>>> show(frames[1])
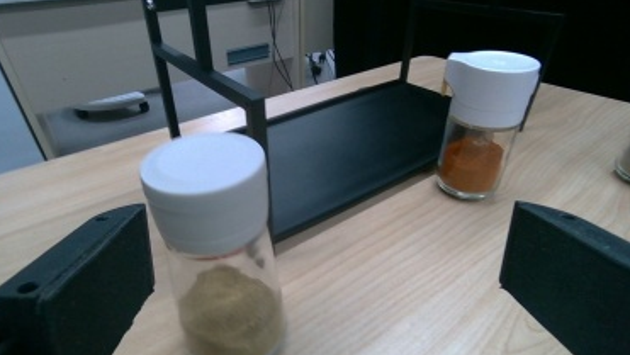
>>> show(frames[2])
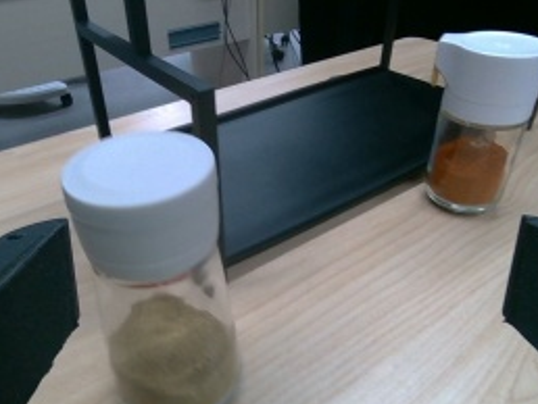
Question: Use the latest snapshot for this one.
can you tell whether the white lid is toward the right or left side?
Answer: Left

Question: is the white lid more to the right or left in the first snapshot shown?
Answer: Left

